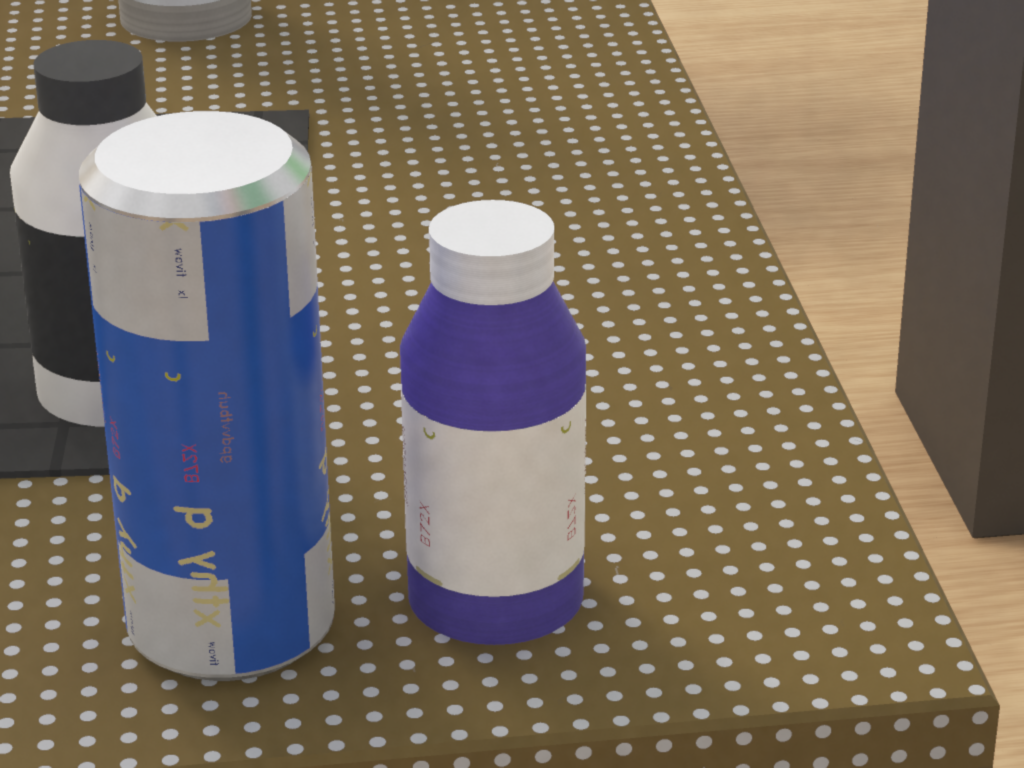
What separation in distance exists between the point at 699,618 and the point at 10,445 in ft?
0.687

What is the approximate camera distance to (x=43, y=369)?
0.703 metres

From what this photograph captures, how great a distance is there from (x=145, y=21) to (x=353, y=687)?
1.437 ft

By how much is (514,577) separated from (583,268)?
208 mm

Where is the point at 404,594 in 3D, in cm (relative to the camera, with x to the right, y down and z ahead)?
(-2.8, 5.5, 63.3)

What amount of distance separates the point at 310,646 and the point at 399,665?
0.023 m

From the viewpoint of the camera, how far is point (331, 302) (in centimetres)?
77.3

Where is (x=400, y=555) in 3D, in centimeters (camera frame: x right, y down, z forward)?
(-3.0, 4.6, 64.8)

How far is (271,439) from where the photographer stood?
0.567 meters

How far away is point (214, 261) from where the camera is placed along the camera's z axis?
53.8cm

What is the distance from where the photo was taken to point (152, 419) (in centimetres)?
56.1

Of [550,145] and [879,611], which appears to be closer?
[879,611]

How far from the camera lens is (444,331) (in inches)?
22.79

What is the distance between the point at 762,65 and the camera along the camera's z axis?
2.945m

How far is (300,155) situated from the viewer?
1.821 feet

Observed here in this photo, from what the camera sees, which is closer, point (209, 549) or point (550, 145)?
point (209, 549)

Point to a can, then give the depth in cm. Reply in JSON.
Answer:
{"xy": [212, 389], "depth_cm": 55.4}

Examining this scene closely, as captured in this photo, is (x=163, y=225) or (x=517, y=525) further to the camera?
(x=517, y=525)
